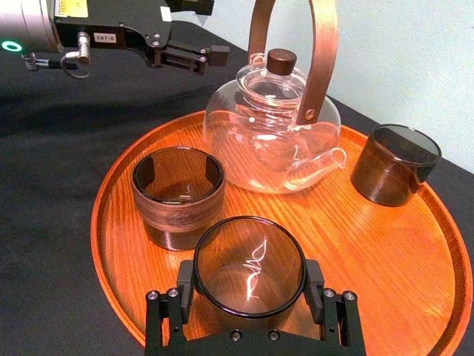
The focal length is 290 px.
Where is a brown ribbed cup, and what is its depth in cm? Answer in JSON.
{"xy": [178, 182], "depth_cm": 27.0}
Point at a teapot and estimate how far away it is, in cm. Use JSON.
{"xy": [272, 129], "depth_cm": 25.5}
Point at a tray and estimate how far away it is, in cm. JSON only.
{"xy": [402, 257], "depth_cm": 25.3}
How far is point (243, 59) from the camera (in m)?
0.583
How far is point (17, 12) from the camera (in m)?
0.230
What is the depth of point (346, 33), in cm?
43.7
